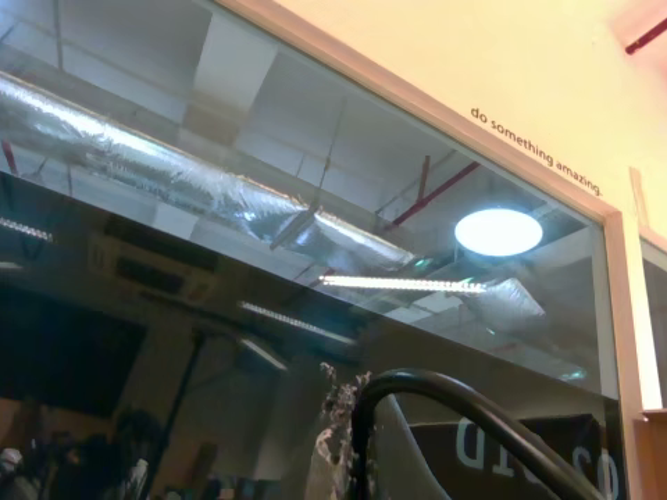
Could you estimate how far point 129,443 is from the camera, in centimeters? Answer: 55.9
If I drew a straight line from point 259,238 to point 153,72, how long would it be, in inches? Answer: 12.6
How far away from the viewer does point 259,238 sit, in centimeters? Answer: 75.5
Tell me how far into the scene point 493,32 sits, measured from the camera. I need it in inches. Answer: 44.3
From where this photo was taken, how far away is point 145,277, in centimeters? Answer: 63.2
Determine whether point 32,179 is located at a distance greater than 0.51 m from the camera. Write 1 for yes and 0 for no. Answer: 1
